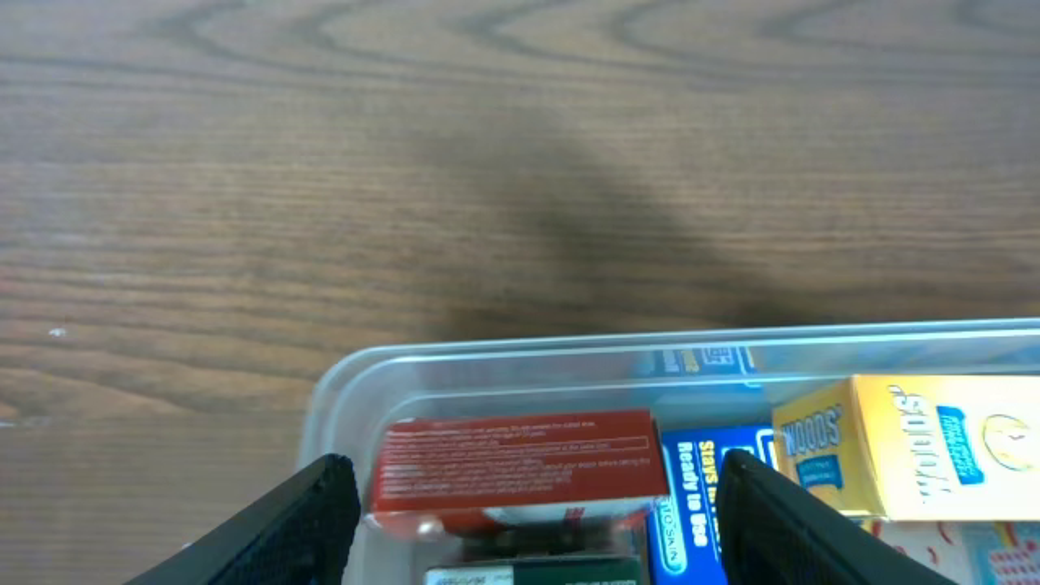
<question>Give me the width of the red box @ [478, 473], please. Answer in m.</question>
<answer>about 0.031 meters</answer>
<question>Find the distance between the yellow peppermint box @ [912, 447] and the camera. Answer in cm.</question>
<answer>about 15.0 centimeters</answer>
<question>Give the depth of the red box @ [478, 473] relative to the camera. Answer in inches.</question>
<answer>about 6.1 inches</answer>
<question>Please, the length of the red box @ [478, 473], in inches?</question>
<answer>about 3.3 inches</answer>
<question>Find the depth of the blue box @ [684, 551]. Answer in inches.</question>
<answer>about 7.4 inches</answer>
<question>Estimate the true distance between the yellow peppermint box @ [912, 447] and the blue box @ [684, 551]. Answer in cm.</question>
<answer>about 8.1 centimeters</answer>
